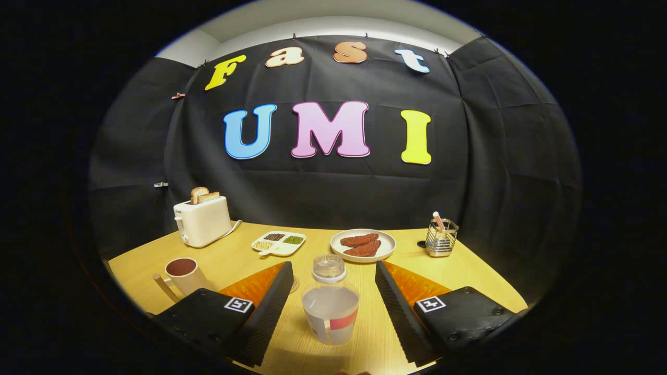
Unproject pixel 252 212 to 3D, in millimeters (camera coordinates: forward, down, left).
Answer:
(765, 101, 417)

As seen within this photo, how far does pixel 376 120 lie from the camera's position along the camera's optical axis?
688 millimetres

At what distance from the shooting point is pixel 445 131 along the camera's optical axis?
68.5cm

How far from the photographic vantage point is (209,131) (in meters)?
0.704

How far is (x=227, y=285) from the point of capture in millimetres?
269

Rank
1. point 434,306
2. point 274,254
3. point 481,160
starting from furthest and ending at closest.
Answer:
point 481,160 > point 274,254 > point 434,306

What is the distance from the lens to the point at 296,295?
0.881ft

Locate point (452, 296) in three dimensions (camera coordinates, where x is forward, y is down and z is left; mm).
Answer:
(61, 66, -64)

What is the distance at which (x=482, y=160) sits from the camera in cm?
62.2

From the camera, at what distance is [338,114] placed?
68.4 centimetres

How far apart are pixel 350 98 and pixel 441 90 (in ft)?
1.788

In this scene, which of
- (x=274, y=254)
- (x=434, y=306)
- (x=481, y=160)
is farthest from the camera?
(x=481, y=160)

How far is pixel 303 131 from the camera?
69.9 cm

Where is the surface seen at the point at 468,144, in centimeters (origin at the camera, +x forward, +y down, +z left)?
(69.2, -31.2, -71.2)

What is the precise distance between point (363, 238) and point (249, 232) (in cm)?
43.5

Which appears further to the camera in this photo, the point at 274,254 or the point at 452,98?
the point at 452,98

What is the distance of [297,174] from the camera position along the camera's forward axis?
0.731 metres

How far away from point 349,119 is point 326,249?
0.609 meters

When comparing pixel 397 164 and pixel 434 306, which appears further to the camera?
pixel 397 164

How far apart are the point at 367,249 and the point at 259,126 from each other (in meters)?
0.757

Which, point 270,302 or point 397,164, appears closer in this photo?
point 270,302

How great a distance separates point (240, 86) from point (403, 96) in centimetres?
89.3

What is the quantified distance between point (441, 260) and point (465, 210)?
0.569m
